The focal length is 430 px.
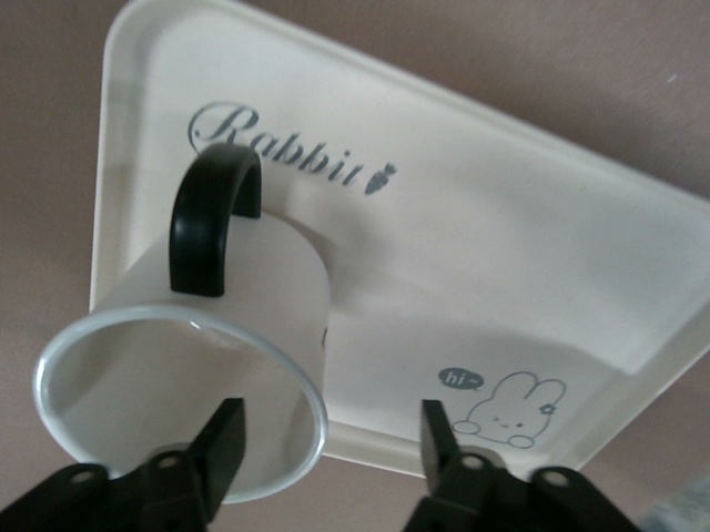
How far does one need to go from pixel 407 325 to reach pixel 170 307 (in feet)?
0.443

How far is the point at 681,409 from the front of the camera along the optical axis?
26.3 cm

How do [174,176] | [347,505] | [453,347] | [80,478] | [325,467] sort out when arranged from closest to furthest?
[80,478] < [174,176] < [453,347] < [325,467] < [347,505]

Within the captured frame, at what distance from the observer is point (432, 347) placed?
23.5 centimetres

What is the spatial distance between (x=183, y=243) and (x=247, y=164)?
3.4cm

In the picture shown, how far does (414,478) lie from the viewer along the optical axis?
301 mm

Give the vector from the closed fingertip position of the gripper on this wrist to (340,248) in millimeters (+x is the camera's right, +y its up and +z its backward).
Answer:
(2, 73, -39)

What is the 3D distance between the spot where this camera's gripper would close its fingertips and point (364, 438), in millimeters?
120

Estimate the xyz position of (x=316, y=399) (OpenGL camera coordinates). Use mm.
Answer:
(-13, -40, -132)

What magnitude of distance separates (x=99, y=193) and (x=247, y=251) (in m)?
0.081

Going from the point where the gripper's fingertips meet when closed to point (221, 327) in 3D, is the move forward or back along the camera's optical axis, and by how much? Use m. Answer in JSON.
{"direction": "back", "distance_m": 0.044}

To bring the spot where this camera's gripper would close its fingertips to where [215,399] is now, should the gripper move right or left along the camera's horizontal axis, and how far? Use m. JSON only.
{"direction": "left", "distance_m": 0.055}

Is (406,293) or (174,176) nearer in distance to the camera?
(174,176)

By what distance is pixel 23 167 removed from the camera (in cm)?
18.7

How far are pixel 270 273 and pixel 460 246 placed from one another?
0.095 m

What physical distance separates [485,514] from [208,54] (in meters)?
0.172

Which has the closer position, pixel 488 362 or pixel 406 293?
pixel 406 293

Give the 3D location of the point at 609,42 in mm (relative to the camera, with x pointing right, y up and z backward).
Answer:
(94, 86, -160)

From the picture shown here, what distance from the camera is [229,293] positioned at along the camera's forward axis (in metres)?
0.132

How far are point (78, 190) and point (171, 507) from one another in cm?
16.0

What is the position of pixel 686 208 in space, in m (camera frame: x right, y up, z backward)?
(0.148, 0.028, -0.192)

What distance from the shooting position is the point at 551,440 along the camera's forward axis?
0.908 ft

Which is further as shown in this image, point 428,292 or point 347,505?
point 347,505

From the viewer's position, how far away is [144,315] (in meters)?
0.117

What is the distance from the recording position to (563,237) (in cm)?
20.0

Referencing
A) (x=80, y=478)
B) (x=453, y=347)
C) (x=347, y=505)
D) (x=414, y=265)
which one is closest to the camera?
(x=80, y=478)

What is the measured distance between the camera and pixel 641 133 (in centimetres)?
17.7
